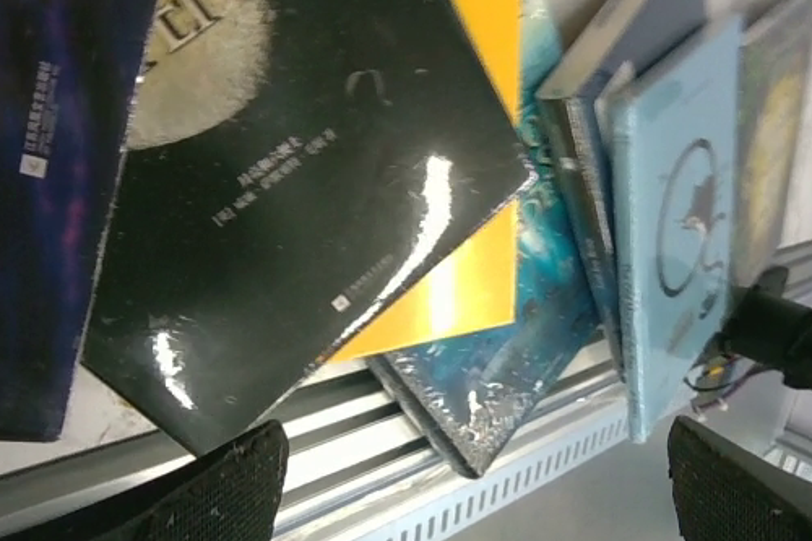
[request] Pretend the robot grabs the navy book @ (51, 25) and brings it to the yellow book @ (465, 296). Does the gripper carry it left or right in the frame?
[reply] right
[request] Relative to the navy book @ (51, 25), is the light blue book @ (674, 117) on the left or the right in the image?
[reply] right
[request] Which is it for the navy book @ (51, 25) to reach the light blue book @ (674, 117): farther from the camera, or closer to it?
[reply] farther
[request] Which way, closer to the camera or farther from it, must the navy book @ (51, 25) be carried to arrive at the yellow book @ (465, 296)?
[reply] farther
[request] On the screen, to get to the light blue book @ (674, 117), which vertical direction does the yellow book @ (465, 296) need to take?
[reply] up
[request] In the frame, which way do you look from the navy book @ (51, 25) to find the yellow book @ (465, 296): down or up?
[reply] down
